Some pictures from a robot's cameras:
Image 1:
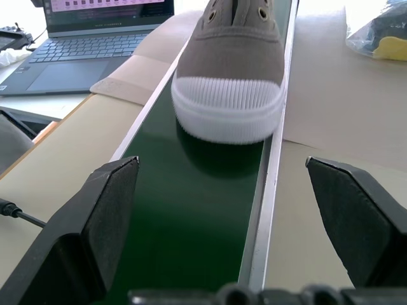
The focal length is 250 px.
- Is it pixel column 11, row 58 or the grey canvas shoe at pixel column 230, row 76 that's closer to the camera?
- It's the grey canvas shoe at pixel column 230, row 76.
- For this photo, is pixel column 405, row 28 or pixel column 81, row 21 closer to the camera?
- Pixel column 405, row 28 is nearer the lens.
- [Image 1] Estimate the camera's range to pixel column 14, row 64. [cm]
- Approximately 60.0cm.
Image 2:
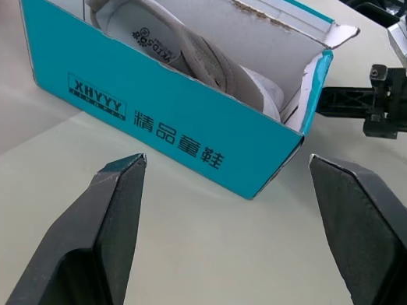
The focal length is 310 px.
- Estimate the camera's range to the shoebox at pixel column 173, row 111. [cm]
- The camera is 21.7cm from the shoebox at pixel column 173, row 111.
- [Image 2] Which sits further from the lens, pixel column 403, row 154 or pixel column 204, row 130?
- It would be pixel column 403, row 154.
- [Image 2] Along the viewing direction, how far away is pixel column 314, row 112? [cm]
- Approximately 20.7cm.
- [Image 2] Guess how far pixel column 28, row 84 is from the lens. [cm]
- It's roughly 26.1cm from the lens.
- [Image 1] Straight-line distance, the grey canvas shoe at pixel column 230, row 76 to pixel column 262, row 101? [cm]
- Roughly 2.2cm in a straight line.
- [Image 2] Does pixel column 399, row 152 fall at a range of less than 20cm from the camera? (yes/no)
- No.
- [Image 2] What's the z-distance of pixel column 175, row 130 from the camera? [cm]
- Somewhere near 23.0cm.
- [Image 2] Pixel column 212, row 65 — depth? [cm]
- Close to 23.8cm.
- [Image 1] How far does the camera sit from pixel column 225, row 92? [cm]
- The camera is 12.8cm from pixel column 225, row 92.
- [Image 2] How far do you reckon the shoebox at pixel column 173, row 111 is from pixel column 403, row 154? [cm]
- My estimate is 28.3cm.
